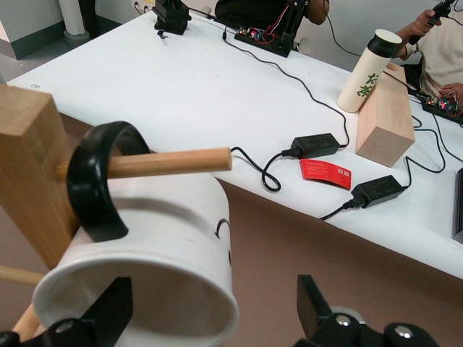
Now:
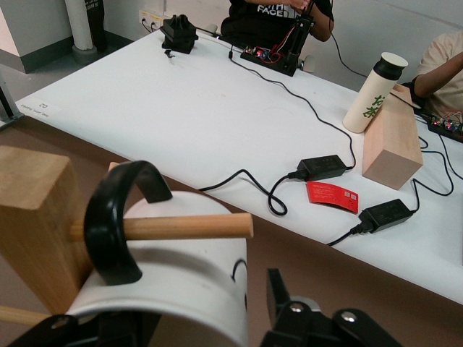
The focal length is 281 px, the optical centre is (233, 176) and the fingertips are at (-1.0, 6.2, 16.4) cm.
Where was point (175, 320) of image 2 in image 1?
[162, 271]
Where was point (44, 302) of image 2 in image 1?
[36, 248]
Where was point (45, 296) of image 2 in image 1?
[35, 240]
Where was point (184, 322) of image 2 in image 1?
[170, 272]
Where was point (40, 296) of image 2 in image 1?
[31, 240]
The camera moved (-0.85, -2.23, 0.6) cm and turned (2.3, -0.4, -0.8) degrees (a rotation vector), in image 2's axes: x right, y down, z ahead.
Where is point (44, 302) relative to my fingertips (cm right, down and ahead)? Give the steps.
Match in image 1: (36, 248)
Lens distortion: small
Without the rotation = (36, 248) rotated by (-2.3, 0.4, 0.8) degrees = (36, 257)
Shift in y = 257 − 302 = -45 px
Pixels from centre = 257 − 176 = 81 px
Depth = (focal length × move down − pixels from centre × move ahead) ÷ shift = (281 × (-2.23) − 81 × 0.6) ÷ (-45) = (-626.63 − 48.6) ÷ (-45) = -675.23 ÷ (-45) = 15.0 cm
Right of the camera = (x − centre x) × depth ÷ focal length = (44 − 233) × 15.0 ÷ 281 = -10.1 cm
Down from the camera = (y − centre y) × depth ÷ focal length = (302 − 176) × 15.0 ÷ 281 = 6.7 cm
Offset = (right, down, depth) − fingertips = (-10.1, 6.7, 15.0) − (-1.0, 6.2, 16.4) = (-9.1, 0.5, -1.4) cm
Is that point where the fingertips would close? no
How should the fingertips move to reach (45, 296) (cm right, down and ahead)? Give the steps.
Match in image 1: (35, 240)
Lens distortion: small
Without the rotation = (35, 240) rotated by (-2.3, 0.4, 0.8) degrees = (35, 249)
Shift in y = 249 − 296 = -47 px
Pixels from centre = 249 − 176 = 73 px
Depth = (focal length × move down − pixels from centre × move ahead) ÷ shift = (281 × (-2.23) − 73 × 0.6) ÷ (-47) = (-626.63 − 43.8) ÷ (-47) = -670.43 ÷ (-47) = 14.3 cm
Right of the camera ≈ -9.7 cm
Down from the camera ≈ 6.2 cm
Offset = (right, down, depth) − fingertips = (-9.7, 6.2, 14.3) − (-1.0, 6.2, 16.4) = (-8.7, 0.0, -2.1) cm
Is that point where the fingertips would close? no
